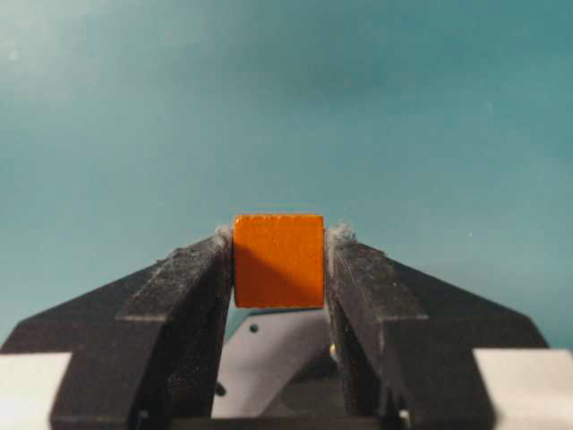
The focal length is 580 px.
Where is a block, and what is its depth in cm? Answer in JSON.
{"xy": [278, 260], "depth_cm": 15.3}
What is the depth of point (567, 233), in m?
0.309
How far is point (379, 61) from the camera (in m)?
0.319
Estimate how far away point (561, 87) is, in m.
0.310
